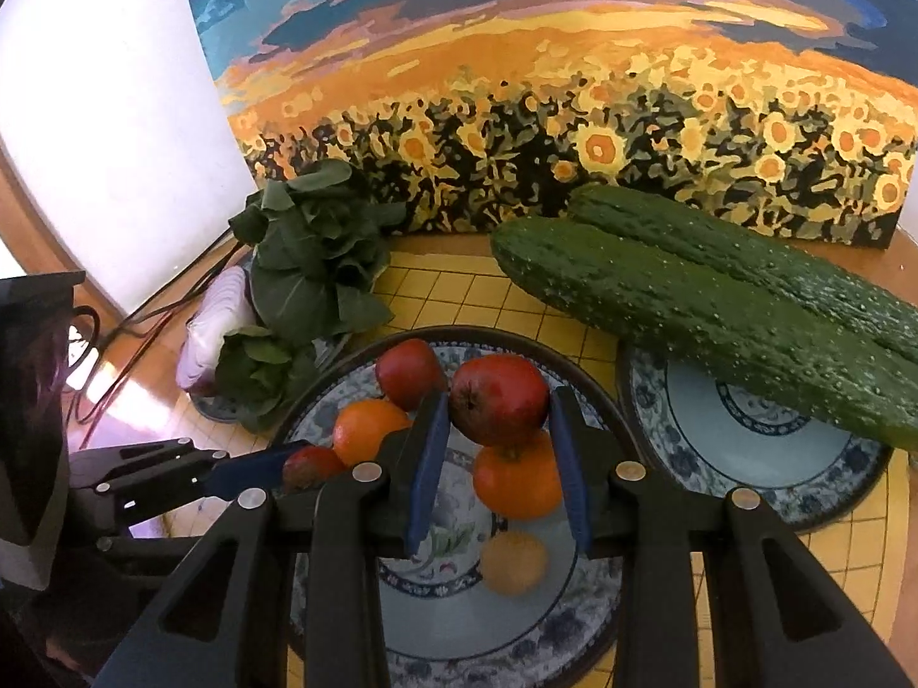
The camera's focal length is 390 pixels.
Should the operator aim the camera further right or left to frame the blue patterned plate located at (716,437) in the middle? Format: JSON
Answer: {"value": "right"}
Cutting the print down the middle and keeping only the left piece, would you still have most of the blue patterned plate located at (716,437)? Format: JSON
Answer: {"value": "no"}
